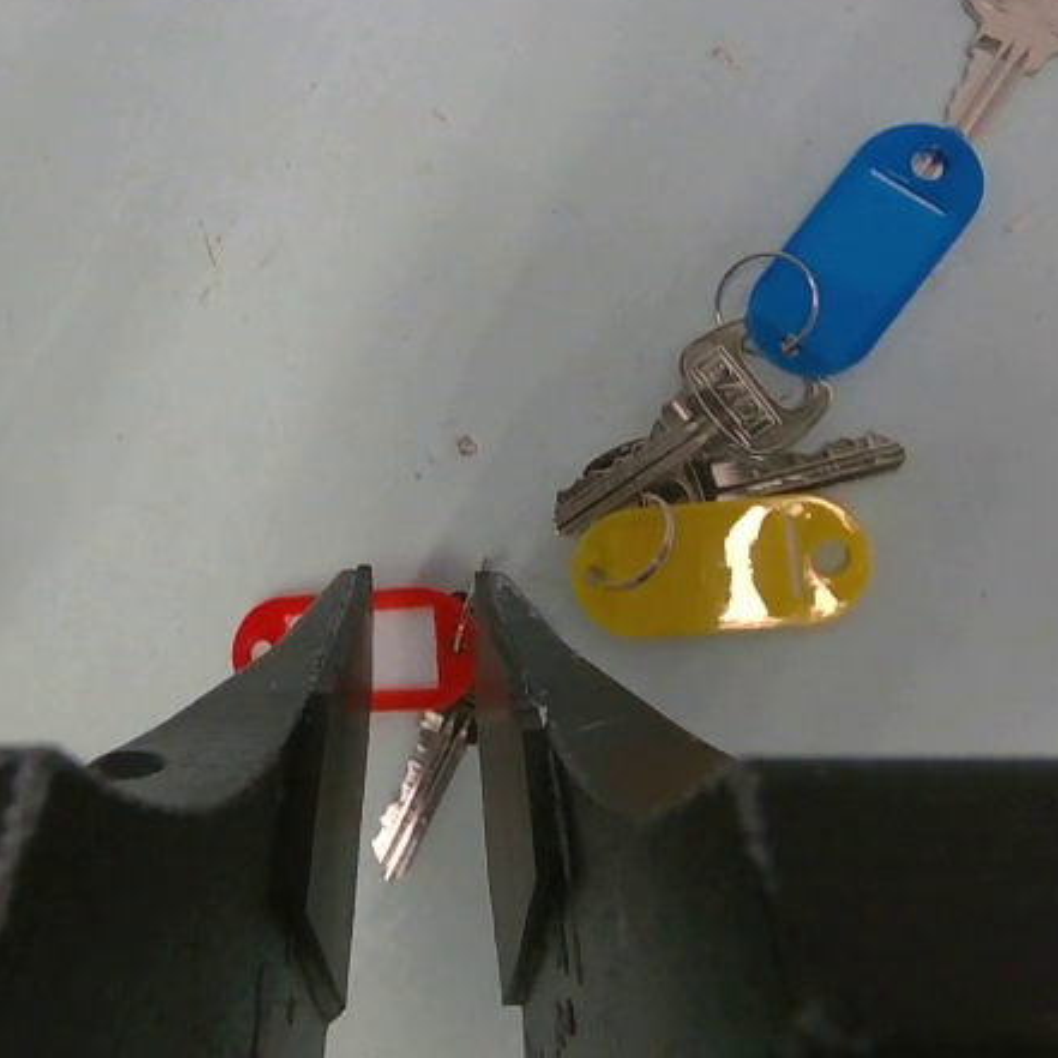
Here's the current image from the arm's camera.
Operator: If the yellow key seen at 718,567 and the blue key seen at 879,243 swapped places, on which side of the blue key seen at 879,243 would the yellow key seen at 718,567 then be in the image, right or left?
Robot: Right
Operator: In standard pixel coordinates, does the yellow key seen at 718,567 have a smaller x-coordinate than the blue key seen at 879,243?
Robot: Yes
